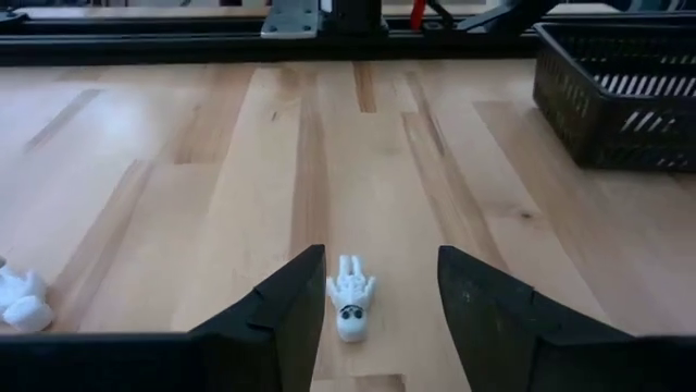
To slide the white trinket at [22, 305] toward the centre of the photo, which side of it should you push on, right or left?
Left
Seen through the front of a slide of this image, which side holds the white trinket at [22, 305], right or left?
Left
